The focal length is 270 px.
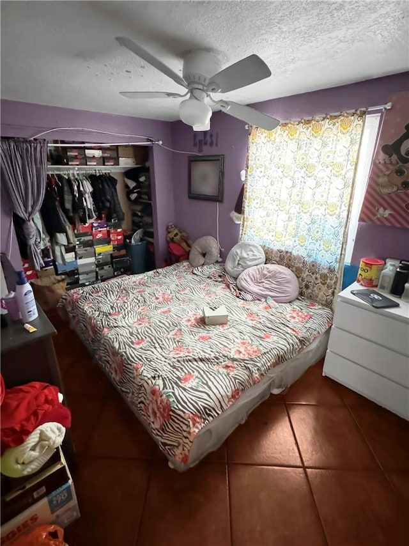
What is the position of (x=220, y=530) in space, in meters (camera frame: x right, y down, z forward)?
(0.08, 1.25, 1.29)

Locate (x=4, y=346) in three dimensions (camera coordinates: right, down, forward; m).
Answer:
(-0.83, 0.31, 1.11)

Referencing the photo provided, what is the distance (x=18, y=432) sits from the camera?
3.40ft

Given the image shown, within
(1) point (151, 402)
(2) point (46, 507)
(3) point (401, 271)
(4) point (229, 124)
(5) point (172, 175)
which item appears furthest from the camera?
(5) point (172, 175)

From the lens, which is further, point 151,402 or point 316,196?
point 316,196

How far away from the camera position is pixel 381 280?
2.05 meters

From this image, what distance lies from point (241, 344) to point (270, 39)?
177 centimetres

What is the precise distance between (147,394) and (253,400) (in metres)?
0.73

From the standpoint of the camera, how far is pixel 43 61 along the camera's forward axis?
61.9 inches

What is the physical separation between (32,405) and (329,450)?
169cm

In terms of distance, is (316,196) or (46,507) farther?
(316,196)

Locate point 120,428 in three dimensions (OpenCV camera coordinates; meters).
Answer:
(-0.56, 1.05, 1.80)

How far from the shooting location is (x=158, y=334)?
2027 mm

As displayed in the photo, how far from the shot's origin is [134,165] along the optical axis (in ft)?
12.4

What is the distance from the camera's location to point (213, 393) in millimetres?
1516

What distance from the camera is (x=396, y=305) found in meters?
1.84

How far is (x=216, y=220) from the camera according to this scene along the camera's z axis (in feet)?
11.3

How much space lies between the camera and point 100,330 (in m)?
2.08

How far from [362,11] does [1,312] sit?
6.89ft

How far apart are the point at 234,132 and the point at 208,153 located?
450 millimetres

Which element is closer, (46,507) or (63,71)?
(46,507)

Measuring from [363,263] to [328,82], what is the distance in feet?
4.62

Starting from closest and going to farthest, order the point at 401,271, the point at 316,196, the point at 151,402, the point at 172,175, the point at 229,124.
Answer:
1. the point at 151,402
2. the point at 401,271
3. the point at 316,196
4. the point at 229,124
5. the point at 172,175
